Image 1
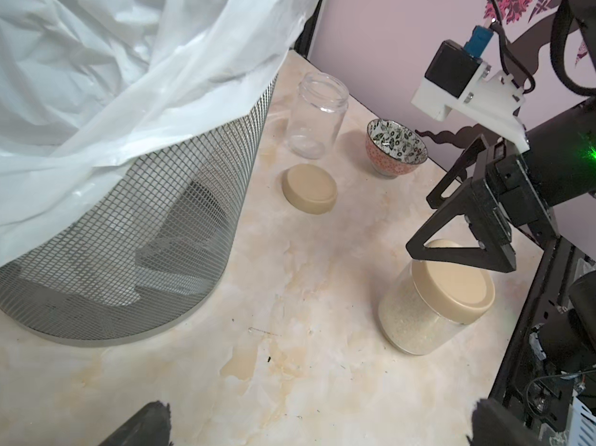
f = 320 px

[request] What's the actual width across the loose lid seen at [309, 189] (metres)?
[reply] 0.083 m
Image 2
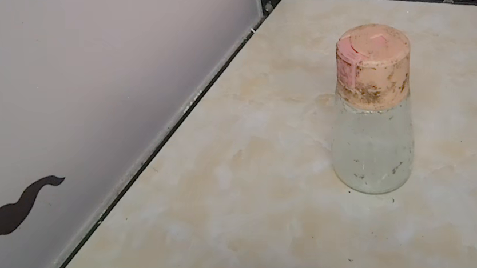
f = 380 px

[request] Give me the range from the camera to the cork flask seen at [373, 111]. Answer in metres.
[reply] 0.244 m
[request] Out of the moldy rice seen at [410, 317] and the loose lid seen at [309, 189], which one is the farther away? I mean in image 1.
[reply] the loose lid
